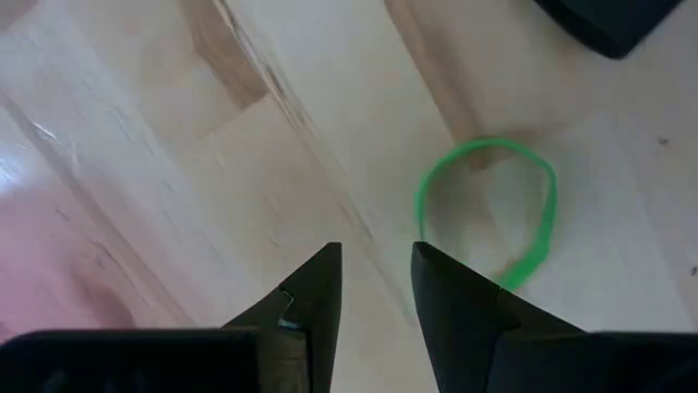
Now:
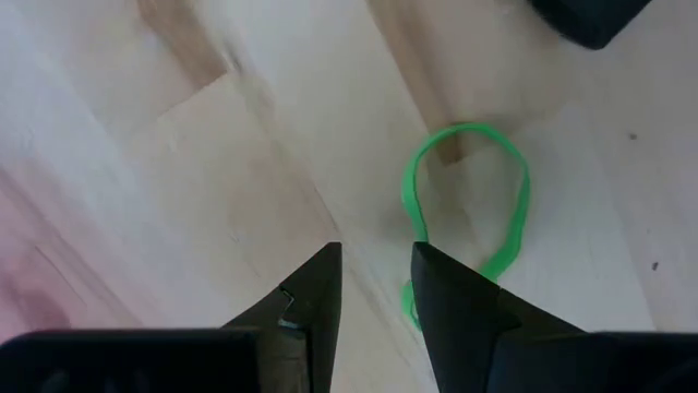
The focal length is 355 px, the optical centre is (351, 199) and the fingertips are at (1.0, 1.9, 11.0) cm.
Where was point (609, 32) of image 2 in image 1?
[629, 45]
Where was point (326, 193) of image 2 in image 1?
[357, 200]
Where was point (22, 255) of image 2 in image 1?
[95, 260]
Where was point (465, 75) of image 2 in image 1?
[490, 91]
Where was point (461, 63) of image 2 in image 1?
[487, 79]
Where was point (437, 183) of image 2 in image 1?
[465, 190]
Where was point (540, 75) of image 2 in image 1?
[564, 87]
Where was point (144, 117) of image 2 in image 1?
[196, 136]
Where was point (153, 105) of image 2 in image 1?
[203, 125]
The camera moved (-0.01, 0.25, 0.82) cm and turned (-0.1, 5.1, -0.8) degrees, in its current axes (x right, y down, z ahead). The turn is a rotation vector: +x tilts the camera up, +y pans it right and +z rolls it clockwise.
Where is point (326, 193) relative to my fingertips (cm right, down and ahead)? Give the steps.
Match in image 1: (357, 200)
Lens distortion: small
Without the rotation = (357, 200) rotated by (0.1, -5.1, 0.8) degrees = (325, 199)
Shift in y = 199 - 193 = 6 px, too small to triangulate
Estimated depth ≈ 11.2 cm
Right of the camera = (x - centre x) × depth / focal length = (326 - 351) × 11.2 / 355 = -0.8 cm
Down from the camera = (y - centre y) × depth / focal length = (193 - 199) × 11.2 / 355 = -0.2 cm
From the fingertips = (right, down, depth) - fingertips = (-0.8, -0.2, 11.2) - (1.0, 1.9, 11.0) = (-1.8, -2.1, 0.2) cm
Between the fingers? no
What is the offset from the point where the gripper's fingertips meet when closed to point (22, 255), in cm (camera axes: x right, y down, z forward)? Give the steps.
Match in image 1: (95, 260)
Lens distortion: small
Without the rotation = (95, 260) rotated by (0.1, -5.1, 0.8) degrees = (43, 260)
Shift in x = 43 - 22 = 21 px
Pixels from centre = 43 - 351 = -308 px
Depth = (focal length × move right - pixels from centre × move ahead) / shift = (355 × (-0.01) - (-308) × 0.82) / 21 = (-3.55 - (-252.56)) / 21 = 249.01 / 21 = 11.9 cm
Right of the camera ≈ -11.2 cm
Down from the camera ≈ 1.9 cm
From the fingertips = (right, down, depth) - fingertips = (-11.2, 1.9, 11.9) - (1.0, 1.9, 11.0) = (-12.2, 0.0, 0.9) cm
Between the fingers? no
